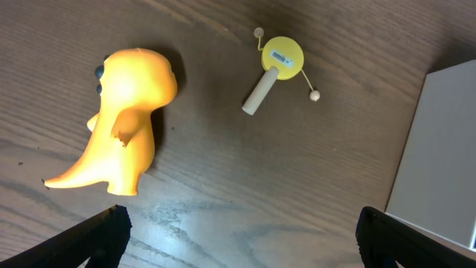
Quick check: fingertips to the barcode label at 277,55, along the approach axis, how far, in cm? 21.8 cm
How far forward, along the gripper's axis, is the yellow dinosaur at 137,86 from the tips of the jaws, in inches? 5.5 in
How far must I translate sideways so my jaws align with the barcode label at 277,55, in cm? 4.2 cm to the right
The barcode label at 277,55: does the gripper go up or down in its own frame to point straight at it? up
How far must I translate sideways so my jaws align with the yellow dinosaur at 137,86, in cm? 9.1 cm to the left
